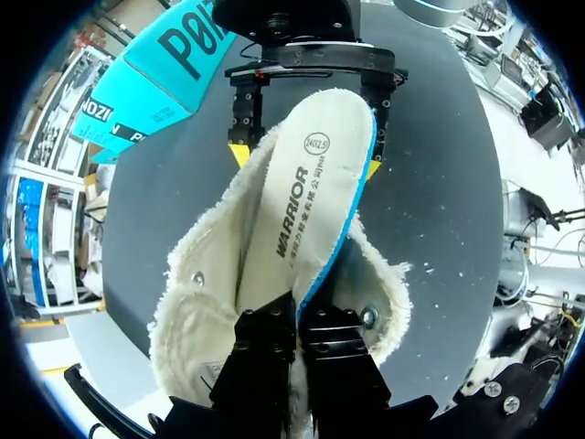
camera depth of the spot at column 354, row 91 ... 16.8 cm
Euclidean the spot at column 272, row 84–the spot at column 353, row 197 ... 19.7 cm
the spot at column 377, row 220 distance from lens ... 15.3 cm
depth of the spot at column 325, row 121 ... 8.7 cm
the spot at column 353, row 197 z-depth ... 8.1 cm
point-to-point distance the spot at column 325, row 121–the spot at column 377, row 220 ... 9.8 cm
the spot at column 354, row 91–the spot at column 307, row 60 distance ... 10.7 cm
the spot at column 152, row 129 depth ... 22.2 cm
